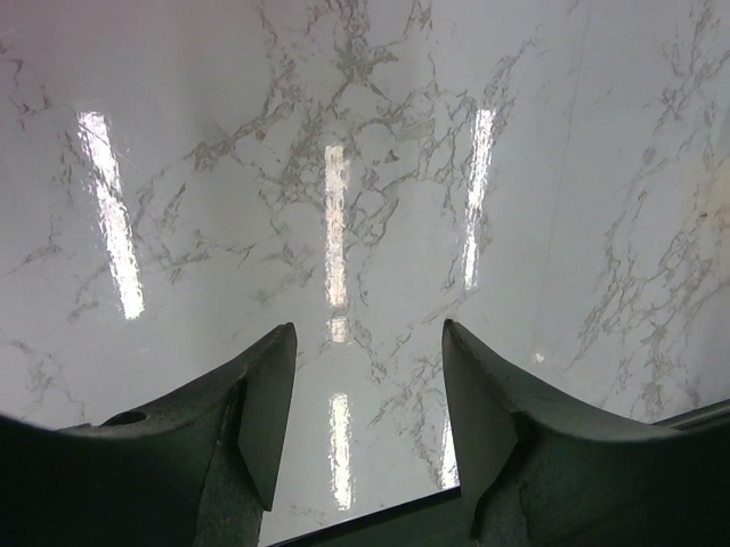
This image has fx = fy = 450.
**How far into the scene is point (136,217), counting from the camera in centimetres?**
22.1 cm or so.

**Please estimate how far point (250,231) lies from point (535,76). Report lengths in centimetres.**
They're about 19.5 cm apart.

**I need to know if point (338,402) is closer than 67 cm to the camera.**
yes

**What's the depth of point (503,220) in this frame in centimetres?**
Estimated at 30.3 cm.

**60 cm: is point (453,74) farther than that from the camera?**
no

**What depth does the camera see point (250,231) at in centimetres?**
24.4 cm.

